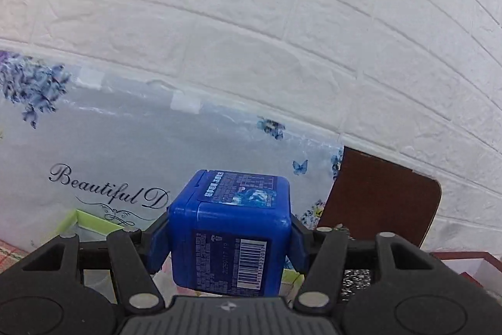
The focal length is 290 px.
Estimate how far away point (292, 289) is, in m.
0.30
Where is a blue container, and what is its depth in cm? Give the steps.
Location: (228, 220)
Endpoints: (169, 227), (289, 239)
Size in the image = √((289 - 169)² + (239 - 227)²) = 121 px
Real size ≈ 5.2 cm
Depth = focal length × real size / size in the image = 290 × 5.2 / 121 = 12.5 cm
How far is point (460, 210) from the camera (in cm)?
39.6
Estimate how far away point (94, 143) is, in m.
0.29
